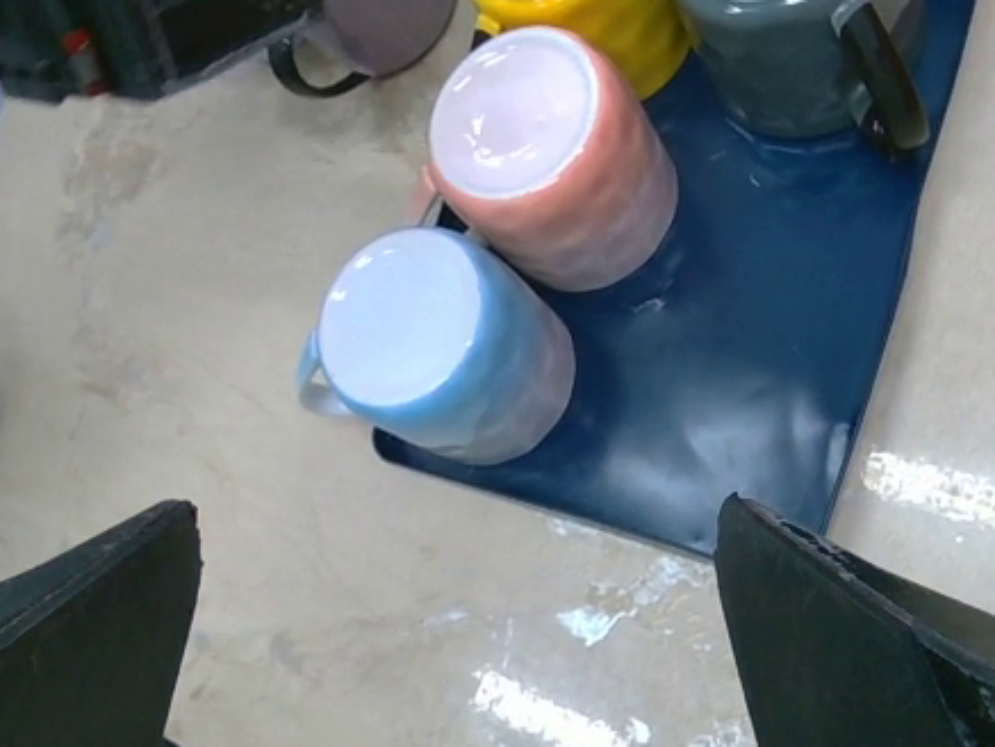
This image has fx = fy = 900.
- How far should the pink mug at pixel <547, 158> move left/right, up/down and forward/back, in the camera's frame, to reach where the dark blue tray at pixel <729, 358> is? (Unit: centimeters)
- 8.1 centimeters to the right, 7.2 centimeters down, 4.4 centimeters forward
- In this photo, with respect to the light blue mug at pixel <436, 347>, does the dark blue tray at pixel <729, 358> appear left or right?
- right
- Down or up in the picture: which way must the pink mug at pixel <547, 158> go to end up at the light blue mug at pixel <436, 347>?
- down
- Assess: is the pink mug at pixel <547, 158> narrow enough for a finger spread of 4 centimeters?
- no
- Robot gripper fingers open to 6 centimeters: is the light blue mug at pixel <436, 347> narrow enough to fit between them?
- no
